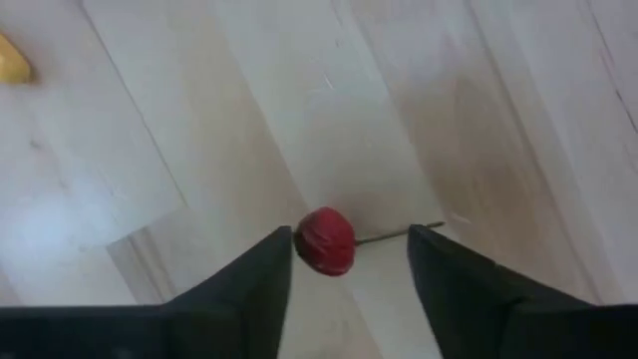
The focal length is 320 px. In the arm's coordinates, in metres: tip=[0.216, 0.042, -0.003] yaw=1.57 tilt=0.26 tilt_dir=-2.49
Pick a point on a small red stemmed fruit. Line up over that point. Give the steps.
Small red stemmed fruit: at (325, 240)
Spot straight below the gripper: (351, 236)
Offset right in the picture ≈ -0.008 m
Offset up in the picture ≈ 0.000 m
Picture right, in the arm's axes = (cos(yaw), sin(yaw)) = (cos(1.57), sin(1.57)) = (0.001, 1.000)
Picture up, in the arm's axes = (-sin(yaw), cos(yaw)) = (-1.000, 0.001)
Move = offset right · picture right + offset up · picture up = -0.008 · (0.001, 1.000) + 0.000 · (-1.000, 0.001) = (0.000, -0.008) m
Target = tip + move = (0.216, 0.042) + (0.000, -0.008) = (0.216, 0.034) m
Length of the move = √(0.000² + (-0.008)²) = 0.008 m
Lined up before the move (within 0.02 m)? 0.008 < 0.02, so yes
